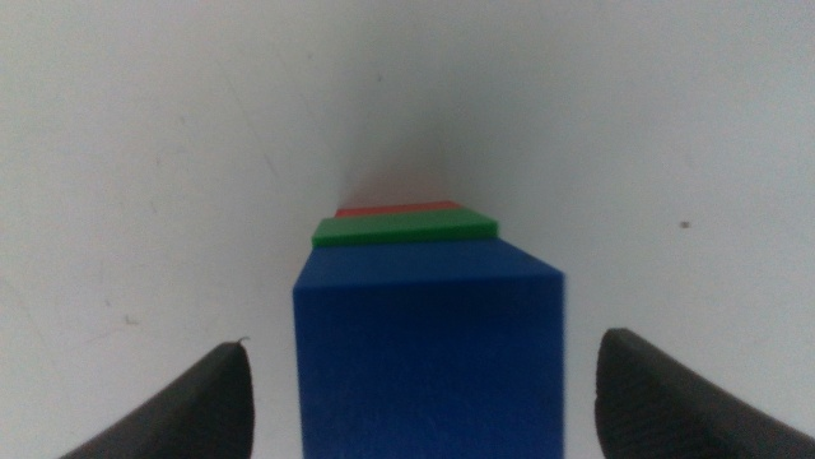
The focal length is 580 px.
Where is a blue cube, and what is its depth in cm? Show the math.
Position in the image: (428, 318)
Endpoints: (297, 349), (563, 349)
Size in pixels = 563 − 297 = 266 px
Physical size ≈ 7.0 cm
Depth = focal length × physical size / size in pixels = 580 × 7.0 / 266 = 15.3 cm
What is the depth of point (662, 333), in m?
0.260
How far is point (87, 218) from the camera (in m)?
0.234
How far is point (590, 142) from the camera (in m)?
0.246
